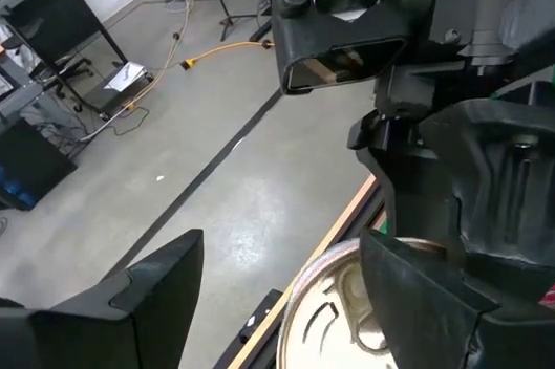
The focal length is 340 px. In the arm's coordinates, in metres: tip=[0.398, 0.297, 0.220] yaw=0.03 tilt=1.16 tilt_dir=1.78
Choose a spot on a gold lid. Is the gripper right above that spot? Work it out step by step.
Gold lid: at (335, 317)
Where the gripper would land: (335, 325)
Gap right in the picture ≈ 0.000 m
Gap up in the picture ≈ 0.005 m
Picture right, in the arm's axes = (cos(yaw), sin(yaw)) = (cos(0.03), sin(0.03)) = (1.000, 0.030)
Picture up, in the arm's axes = (-sin(yaw), cos(yaw)) = (-0.030, 1.000)
Move = gap right × picture right + gap up × picture up = 0.000 × (1.000, 0.030) + 0.005 × (-0.030, 1.000) = (0.000, 0.005) m
New position = tip + move = (0.398, 0.297) + (0.000, 0.005) = (0.398, 0.302) m
Length of the move = √(0.000² + 0.005²) = 0.005 m
Lined up (within 0.02 m)? 0.005 < 0.02, so yes
